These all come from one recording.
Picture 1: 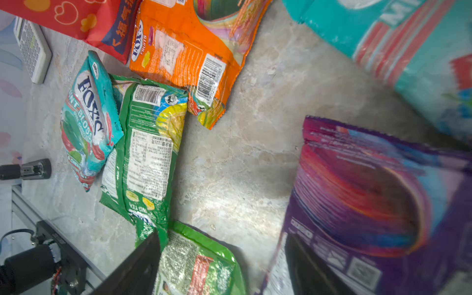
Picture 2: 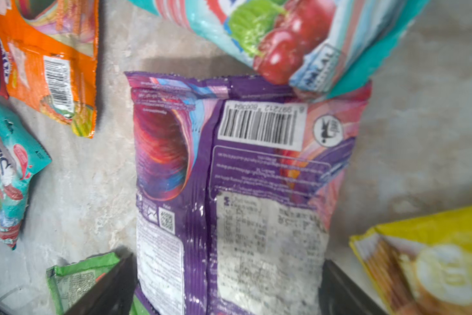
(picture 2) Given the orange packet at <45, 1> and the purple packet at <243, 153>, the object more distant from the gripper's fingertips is the orange packet.
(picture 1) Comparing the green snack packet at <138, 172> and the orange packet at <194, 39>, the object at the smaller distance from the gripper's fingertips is the green snack packet.
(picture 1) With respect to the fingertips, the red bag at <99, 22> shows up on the left side of the frame.
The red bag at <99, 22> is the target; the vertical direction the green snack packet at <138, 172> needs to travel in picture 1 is up.
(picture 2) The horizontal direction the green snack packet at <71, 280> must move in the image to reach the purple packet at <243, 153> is right.
